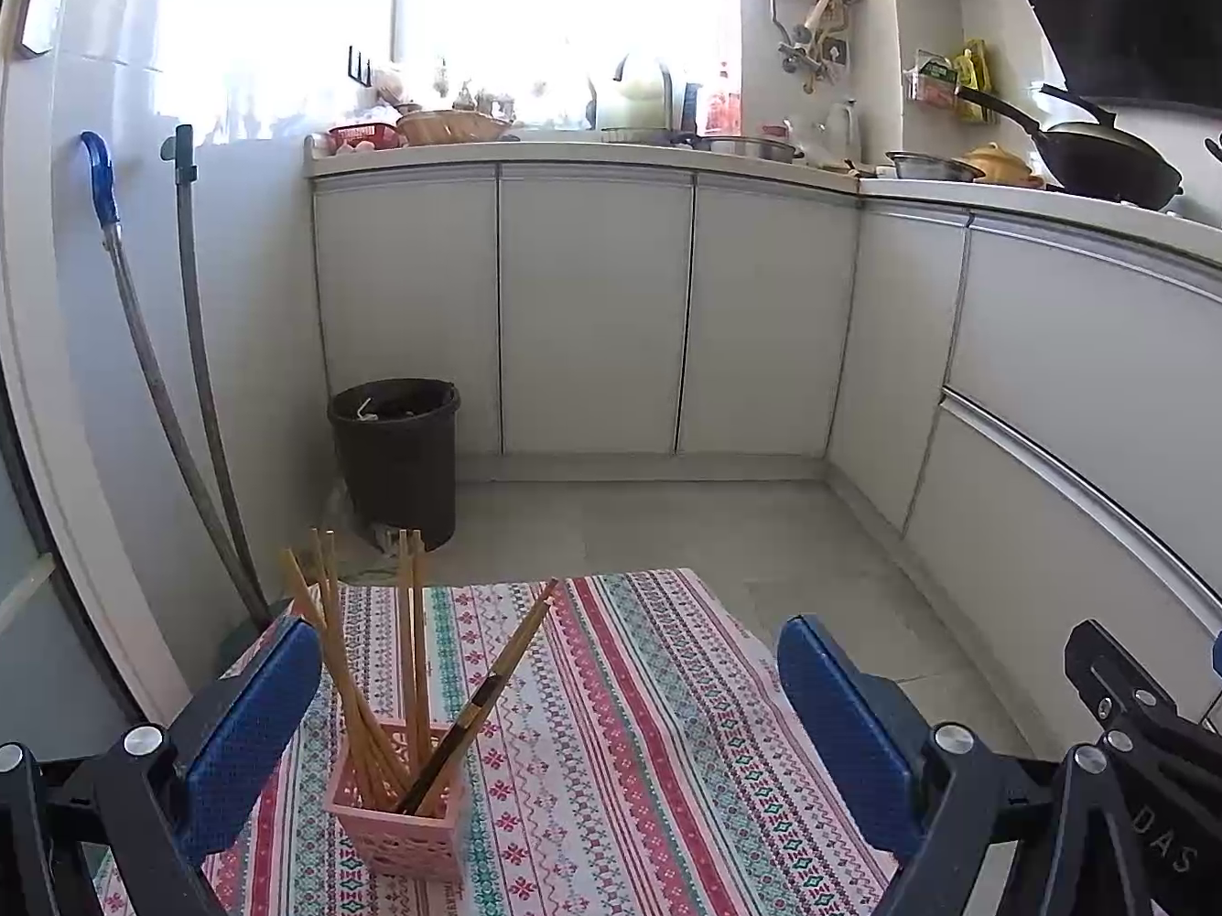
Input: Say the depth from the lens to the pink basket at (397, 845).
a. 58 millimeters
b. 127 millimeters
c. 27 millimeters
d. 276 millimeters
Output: d
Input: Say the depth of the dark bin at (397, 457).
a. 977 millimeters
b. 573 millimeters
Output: a
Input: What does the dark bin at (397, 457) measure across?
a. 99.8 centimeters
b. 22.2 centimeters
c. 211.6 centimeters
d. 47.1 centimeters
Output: b
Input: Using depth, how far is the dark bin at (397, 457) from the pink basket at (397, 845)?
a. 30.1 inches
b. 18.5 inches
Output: a
